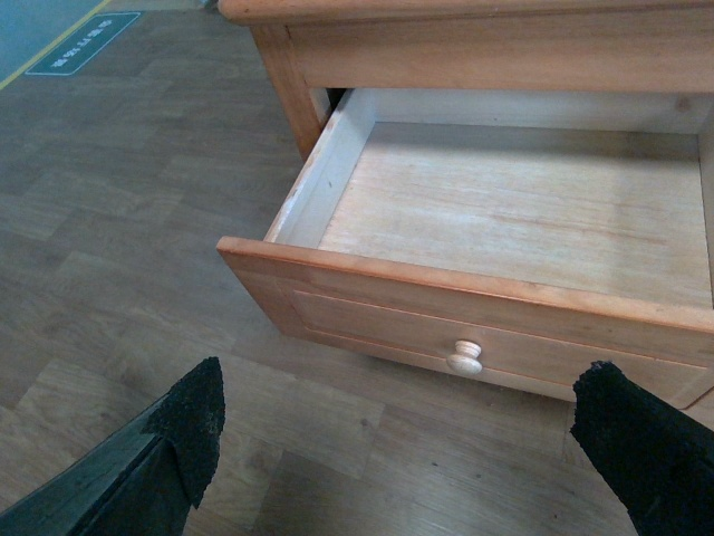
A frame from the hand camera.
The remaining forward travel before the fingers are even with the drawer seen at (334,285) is 0.192 metres.
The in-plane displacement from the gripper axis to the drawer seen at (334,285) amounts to 0.025 metres to the left and 0.095 metres down.
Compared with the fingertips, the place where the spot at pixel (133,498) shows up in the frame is lower.
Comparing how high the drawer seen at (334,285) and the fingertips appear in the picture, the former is higher.
